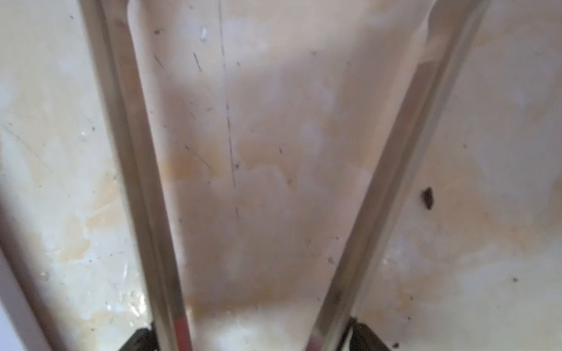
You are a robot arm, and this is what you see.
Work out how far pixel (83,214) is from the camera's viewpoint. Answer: about 0.100 m
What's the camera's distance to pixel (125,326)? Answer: about 0.107 m
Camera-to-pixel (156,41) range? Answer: about 0.092 m
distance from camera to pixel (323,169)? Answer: about 0.098 m
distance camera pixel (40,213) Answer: about 0.100 m
